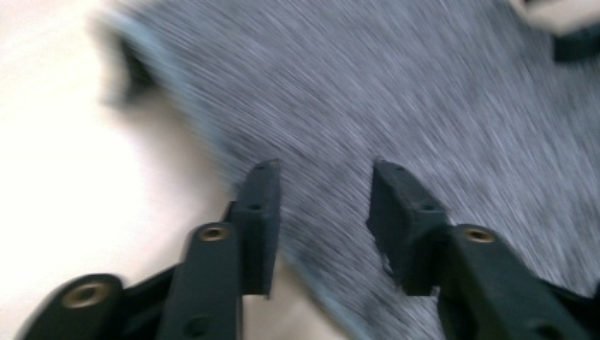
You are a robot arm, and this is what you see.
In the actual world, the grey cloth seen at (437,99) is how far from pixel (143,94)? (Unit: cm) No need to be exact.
Estimated: 16 centimeters.
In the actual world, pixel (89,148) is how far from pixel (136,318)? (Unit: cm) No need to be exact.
Estimated: 10 centimeters.
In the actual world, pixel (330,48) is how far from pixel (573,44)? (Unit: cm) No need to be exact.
Estimated: 13 centimeters.
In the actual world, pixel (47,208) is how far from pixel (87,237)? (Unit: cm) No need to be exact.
Estimated: 2 centimeters.
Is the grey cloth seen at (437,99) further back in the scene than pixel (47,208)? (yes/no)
Yes
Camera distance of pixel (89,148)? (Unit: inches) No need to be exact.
5 inches from the camera.
